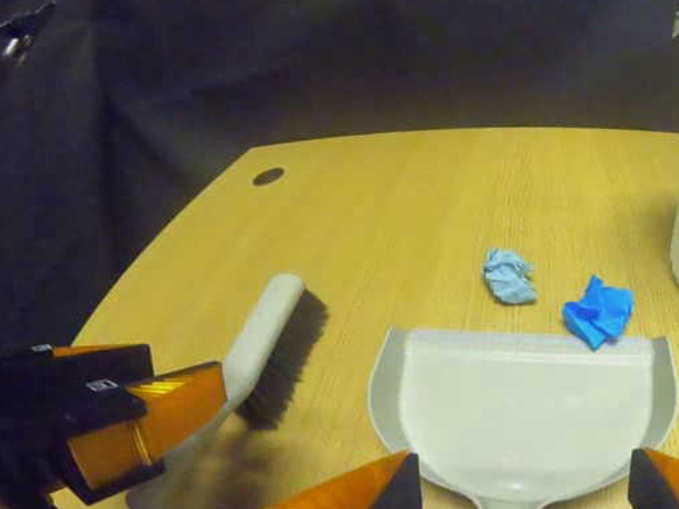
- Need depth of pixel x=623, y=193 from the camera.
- 0.400 meters
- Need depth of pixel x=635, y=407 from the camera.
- 0.213 meters
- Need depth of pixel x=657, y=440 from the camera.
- 0.179 meters
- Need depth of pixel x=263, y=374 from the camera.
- 0.362 meters
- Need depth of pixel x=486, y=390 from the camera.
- 0.272 meters
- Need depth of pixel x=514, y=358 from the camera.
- 0.283 meters
